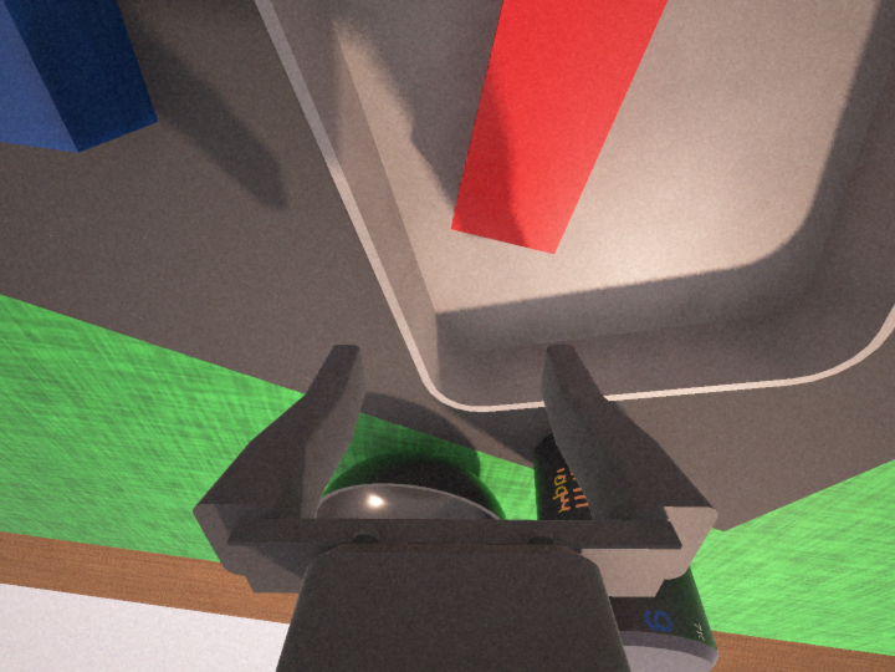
Input: How far away does pixel column 731, row 182 sit from the point where this was shot?
Output: about 14.1 centimetres
Input: Say whether the tray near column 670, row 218 is less than 18 centimetres from the pincer tips.
Output: yes
Input: how much further does the gripper need to advance to be level with the block near column 547, row 113
Output: about 1.1 centimetres
Input: The bowl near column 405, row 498: nearer than 30 centimetres to the end effector's fingertips?
Output: yes
Input: To center the gripper on the block near column 68, row 75, go left or right?
Output: left
Input: How far ahead of your fingertips is the block near column 68, row 75, counting only the way the gripper faces?
Output: about 2.3 centimetres
Input: sideways move needed to align with the block near column 547, row 113?
Output: 2.6 centimetres to the right
Input: So is pixel column 855, row 122 closer to the fingertips, or pixel column 341, row 35?
Output: pixel column 341, row 35
